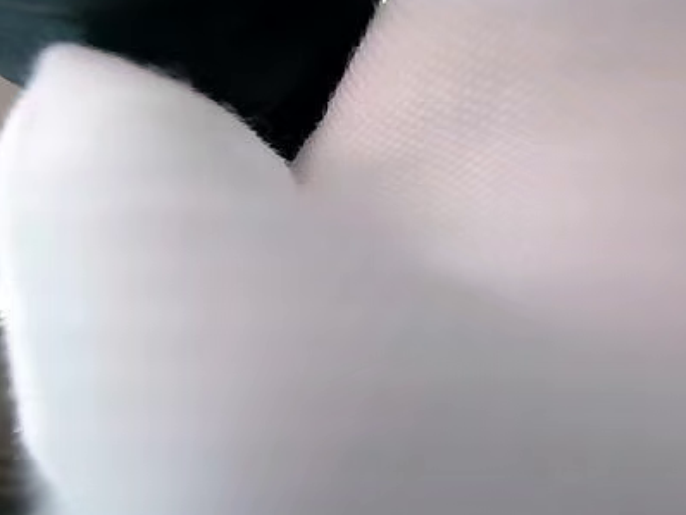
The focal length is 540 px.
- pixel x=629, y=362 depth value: 6.5 cm
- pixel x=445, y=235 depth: 7.4 cm
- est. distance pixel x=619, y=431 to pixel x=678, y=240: 2.5 cm
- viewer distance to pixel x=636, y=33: 6.7 cm
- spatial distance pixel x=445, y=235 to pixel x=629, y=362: 2.8 cm
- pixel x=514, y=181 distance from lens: 7.2 cm
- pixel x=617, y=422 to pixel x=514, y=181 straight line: 3.3 cm
